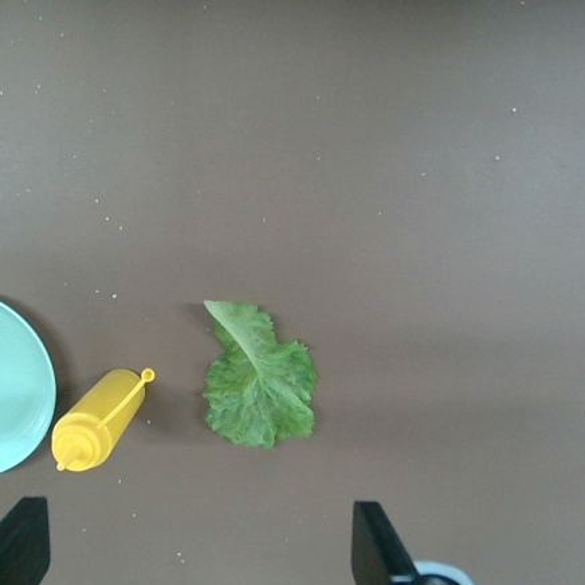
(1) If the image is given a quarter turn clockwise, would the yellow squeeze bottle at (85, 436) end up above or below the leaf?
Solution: above
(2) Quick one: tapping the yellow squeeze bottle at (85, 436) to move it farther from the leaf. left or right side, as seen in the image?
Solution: right
